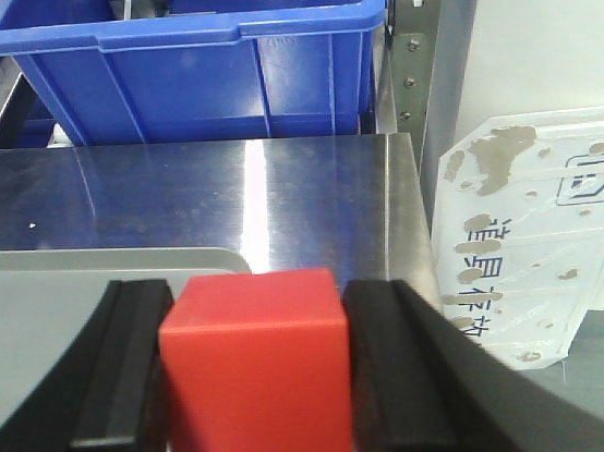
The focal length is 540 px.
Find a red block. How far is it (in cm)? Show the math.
Pixel: (256, 347)
Edge pixels: (166, 368), (348, 359)
Span in pixels = √((348 - 166)² + (368 - 359)²) = 182 px
Physical span ≈ 3.2 cm
Depth = focal length · physical span / span in pixels = 540 · 3.2 / 182 = 9.5 cm
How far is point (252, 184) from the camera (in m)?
0.504
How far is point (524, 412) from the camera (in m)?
0.069
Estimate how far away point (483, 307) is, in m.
1.056
